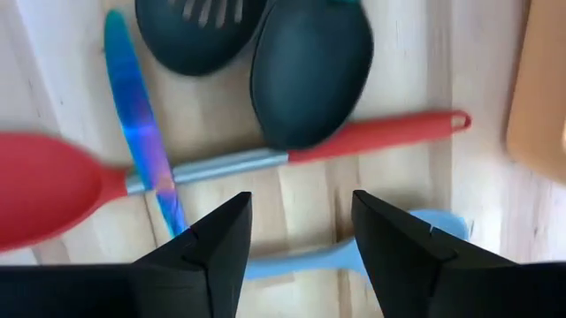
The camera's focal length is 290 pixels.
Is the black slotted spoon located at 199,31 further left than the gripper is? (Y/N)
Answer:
Y
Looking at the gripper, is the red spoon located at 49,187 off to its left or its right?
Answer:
left
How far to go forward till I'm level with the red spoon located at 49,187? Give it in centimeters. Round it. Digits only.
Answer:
6
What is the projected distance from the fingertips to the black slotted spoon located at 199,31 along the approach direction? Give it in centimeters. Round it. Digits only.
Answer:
8
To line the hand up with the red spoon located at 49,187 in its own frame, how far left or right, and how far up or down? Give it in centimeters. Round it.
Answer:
15 to the left, 2 down
